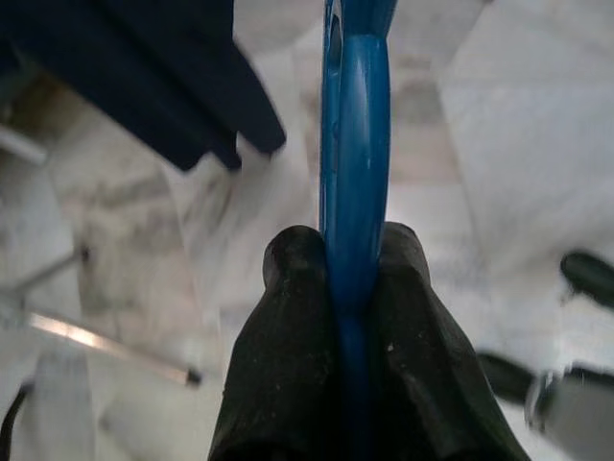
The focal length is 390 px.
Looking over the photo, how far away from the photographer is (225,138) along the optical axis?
0.599 metres

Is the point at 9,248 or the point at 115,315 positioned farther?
the point at 9,248

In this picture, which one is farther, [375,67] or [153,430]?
[153,430]

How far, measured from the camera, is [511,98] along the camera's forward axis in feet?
2.567

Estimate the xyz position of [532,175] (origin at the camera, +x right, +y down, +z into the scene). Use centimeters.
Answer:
(42.4, -11.0, 73.2)

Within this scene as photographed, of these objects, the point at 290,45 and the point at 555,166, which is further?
the point at 290,45

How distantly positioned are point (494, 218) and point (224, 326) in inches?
22.84

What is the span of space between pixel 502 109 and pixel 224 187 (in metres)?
0.615

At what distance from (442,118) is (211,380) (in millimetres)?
723

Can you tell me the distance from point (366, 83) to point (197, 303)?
83.7 cm

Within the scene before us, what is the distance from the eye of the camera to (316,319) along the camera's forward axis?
0.204ft

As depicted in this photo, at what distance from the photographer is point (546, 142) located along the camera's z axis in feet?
2.434

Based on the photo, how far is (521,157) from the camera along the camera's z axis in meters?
0.745

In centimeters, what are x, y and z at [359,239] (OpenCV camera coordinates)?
(0.8, 0.1, 6.6)

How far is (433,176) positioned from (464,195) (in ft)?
0.235

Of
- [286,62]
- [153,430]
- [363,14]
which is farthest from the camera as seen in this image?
[286,62]

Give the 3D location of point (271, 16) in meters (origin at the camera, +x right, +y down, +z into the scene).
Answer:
(-0.097, -0.547, 0.969)

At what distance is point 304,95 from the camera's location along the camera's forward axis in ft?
2.937

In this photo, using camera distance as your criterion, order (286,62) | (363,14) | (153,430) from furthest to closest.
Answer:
(286,62) → (153,430) → (363,14)

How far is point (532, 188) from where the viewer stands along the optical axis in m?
0.725

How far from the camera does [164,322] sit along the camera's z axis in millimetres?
851

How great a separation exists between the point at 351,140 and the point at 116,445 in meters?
0.992

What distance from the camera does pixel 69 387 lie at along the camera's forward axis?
881 millimetres
